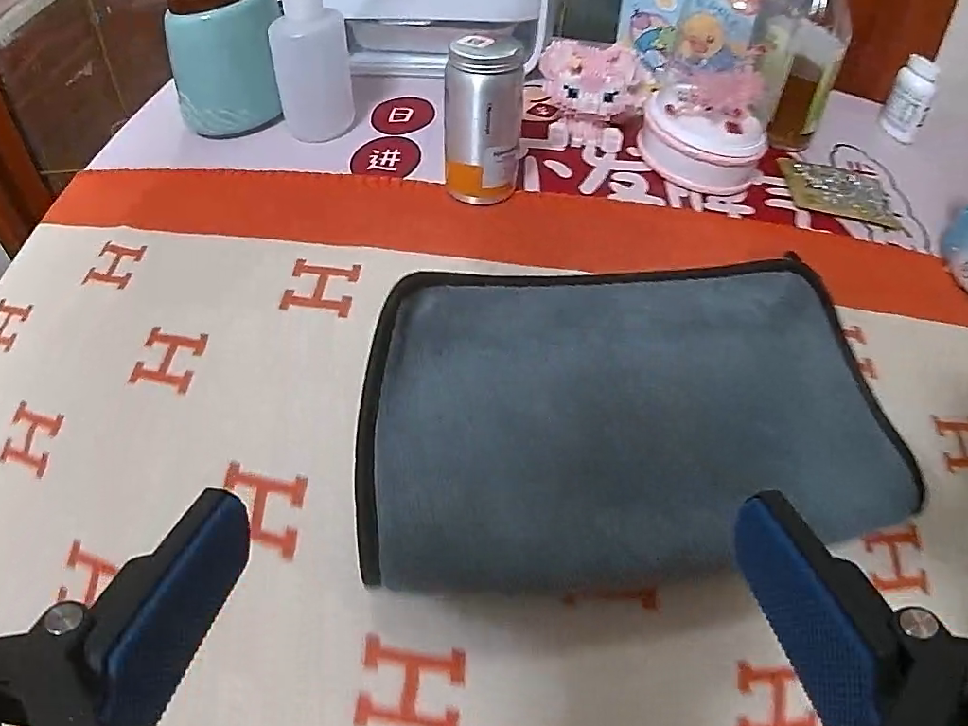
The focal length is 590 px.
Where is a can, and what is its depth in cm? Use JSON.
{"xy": [486, 67], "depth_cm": 33.6}
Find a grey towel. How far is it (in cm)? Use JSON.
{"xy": [554, 431], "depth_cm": 29.1}
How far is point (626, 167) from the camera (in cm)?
45.1
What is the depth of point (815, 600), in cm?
7.8
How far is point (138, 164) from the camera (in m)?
0.45
